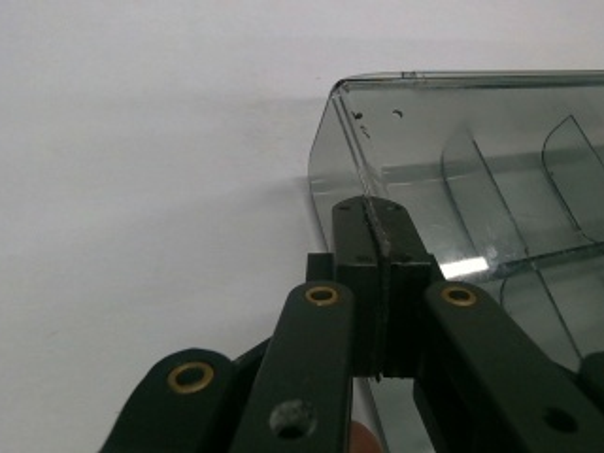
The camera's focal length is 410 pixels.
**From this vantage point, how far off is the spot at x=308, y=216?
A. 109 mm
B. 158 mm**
B. 158 mm

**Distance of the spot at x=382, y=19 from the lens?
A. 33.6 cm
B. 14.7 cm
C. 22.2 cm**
C. 22.2 cm

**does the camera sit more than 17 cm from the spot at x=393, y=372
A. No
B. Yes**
A. No

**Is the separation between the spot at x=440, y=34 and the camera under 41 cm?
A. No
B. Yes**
B. Yes

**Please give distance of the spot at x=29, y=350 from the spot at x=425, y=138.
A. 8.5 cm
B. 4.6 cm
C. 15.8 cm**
C. 15.8 cm

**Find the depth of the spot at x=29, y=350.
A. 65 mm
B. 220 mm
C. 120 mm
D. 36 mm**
C. 120 mm

